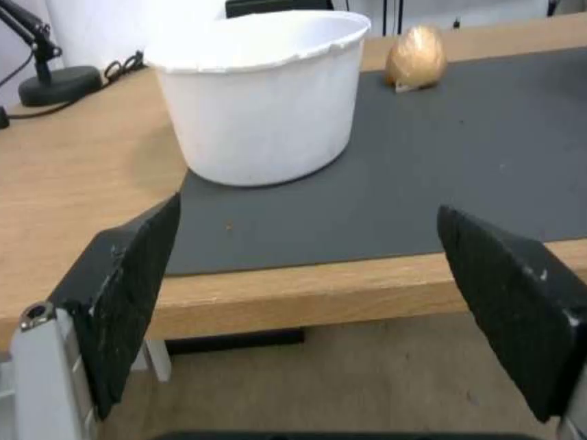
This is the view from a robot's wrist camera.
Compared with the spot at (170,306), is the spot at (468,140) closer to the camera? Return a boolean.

false

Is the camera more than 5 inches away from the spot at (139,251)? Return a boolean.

false

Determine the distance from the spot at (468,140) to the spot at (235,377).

39.9 inches

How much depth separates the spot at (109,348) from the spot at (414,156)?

9.7 inches

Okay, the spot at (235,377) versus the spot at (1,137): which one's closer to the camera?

the spot at (1,137)

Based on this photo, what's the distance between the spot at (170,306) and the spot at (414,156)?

9.6 inches

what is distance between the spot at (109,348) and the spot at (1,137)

22.2 inches

